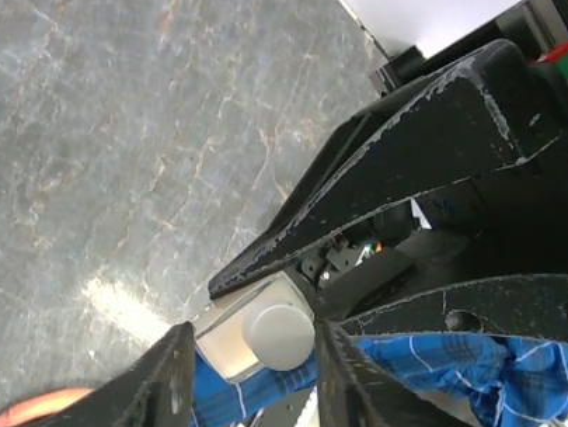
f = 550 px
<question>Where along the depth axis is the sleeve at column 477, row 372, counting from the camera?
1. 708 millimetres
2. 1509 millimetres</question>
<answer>1</answer>
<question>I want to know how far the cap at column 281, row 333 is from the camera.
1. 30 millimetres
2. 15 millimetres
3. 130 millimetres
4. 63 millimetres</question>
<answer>3</answer>
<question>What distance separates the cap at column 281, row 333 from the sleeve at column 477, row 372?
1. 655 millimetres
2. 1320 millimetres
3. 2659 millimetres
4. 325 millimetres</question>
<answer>1</answer>
